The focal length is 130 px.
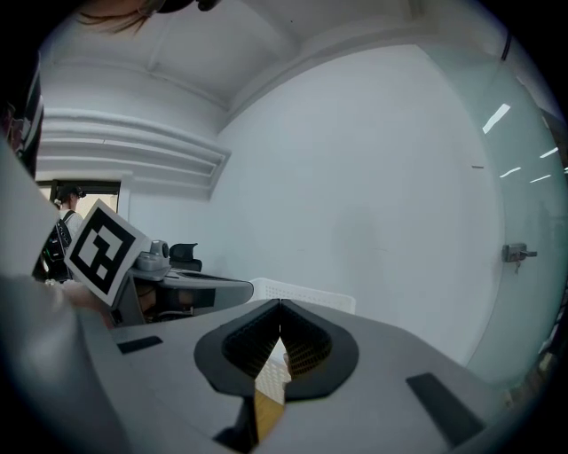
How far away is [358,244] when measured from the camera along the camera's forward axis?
64.4 cm

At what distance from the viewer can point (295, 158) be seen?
856 millimetres

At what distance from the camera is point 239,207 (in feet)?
3.93

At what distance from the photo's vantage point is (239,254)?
1.20m

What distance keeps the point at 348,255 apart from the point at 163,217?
5.654 feet

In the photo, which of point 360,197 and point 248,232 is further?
point 248,232

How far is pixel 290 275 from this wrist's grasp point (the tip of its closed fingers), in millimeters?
823

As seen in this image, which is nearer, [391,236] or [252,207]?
[391,236]

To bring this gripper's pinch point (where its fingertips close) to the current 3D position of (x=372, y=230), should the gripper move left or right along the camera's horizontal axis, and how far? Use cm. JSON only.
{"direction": "right", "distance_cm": 45.2}

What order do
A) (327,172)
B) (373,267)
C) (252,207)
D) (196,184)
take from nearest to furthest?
(373,267), (327,172), (252,207), (196,184)

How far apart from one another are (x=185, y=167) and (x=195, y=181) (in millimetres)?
207

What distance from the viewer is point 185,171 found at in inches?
50.55

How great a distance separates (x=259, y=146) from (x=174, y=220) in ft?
3.92

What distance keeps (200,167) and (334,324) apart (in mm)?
1914

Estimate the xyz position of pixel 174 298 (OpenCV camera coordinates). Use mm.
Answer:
(-97, 61, 91)

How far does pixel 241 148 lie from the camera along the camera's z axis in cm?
119.3

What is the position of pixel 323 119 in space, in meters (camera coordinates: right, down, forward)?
(0.261, -0.728, 0.724)

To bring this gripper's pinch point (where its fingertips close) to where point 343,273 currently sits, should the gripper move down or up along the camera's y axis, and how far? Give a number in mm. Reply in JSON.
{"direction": "down", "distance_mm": 192}

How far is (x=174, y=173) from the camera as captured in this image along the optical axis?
1213mm

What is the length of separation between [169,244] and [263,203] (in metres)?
1.15

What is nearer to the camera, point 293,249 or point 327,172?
point 327,172

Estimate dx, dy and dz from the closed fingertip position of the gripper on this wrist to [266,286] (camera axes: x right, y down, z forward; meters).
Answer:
(-0.059, 0.166, 0.378)

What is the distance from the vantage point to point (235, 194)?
1.23m

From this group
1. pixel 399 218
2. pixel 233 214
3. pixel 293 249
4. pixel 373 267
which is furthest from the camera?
pixel 233 214

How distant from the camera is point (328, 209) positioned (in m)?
0.74

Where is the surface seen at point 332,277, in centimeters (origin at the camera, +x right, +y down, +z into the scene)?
(27.7, 27.6, 72.2)

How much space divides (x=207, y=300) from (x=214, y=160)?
164.5cm
